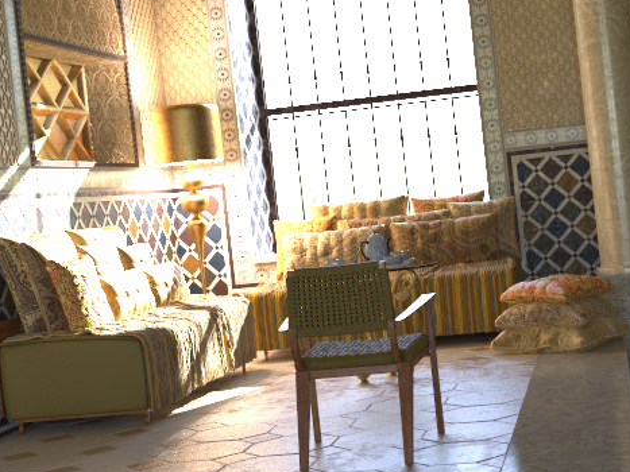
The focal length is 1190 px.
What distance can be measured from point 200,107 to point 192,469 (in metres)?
6.08

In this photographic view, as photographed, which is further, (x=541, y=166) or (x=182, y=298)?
(x=541, y=166)

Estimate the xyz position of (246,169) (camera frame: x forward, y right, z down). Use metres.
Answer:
(14.08, -0.80, -0.78)

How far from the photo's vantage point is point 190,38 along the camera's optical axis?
14.0 metres

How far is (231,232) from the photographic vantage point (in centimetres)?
1404

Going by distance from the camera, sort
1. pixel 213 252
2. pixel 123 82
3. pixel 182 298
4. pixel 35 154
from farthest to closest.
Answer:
pixel 213 252 > pixel 123 82 > pixel 182 298 > pixel 35 154

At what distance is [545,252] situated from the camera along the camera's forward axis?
1320 cm

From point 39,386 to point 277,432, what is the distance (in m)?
2.17

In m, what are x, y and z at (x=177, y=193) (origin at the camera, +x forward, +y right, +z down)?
(14.17, -1.60, -0.50)

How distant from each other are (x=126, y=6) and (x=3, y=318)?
15.0 ft

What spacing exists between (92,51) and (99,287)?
3.17 meters

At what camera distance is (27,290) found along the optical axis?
32.5 ft

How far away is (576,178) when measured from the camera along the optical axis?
13.1 metres

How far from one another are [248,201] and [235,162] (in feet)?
1.59

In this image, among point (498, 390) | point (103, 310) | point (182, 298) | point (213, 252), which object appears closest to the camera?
point (498, 390)

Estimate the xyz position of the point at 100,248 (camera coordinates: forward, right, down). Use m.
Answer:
(10.82, -1.90, 0.11)

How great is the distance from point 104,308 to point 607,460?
4.85 meters

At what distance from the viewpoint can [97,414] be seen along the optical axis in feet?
31.6

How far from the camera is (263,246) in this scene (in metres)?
14.5

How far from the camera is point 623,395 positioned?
8.38 metres

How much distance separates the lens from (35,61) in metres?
11.7

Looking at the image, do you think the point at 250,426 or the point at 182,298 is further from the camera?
the point at 182,298

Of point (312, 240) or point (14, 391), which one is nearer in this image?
point (14, 391)
